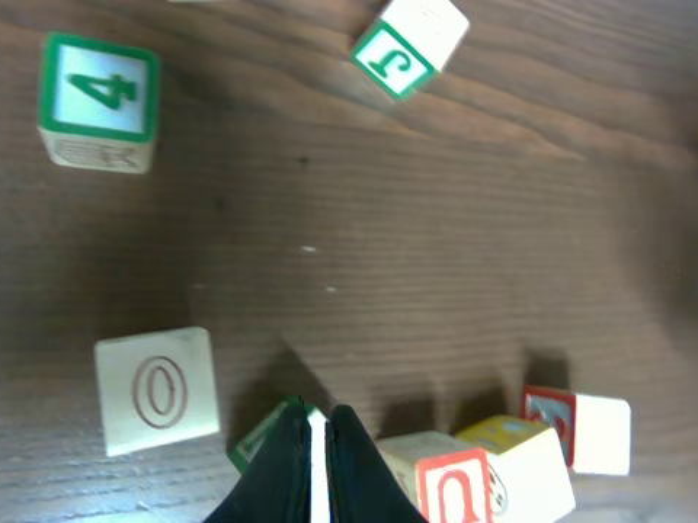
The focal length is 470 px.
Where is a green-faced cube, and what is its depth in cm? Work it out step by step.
Pixel: (101, 74)
Opposite edges: (93, 167), (105, 43)
Size in the image = √((105 − 93)² + (167 − 43)²) = 125 px
True size ≈ 3.8 cm
Depth = focal length × true size / size in the image = 470 × 3.8 / 125 = 14.3 cm
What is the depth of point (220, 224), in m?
0.17
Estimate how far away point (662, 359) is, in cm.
25.7
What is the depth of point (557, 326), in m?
0.23
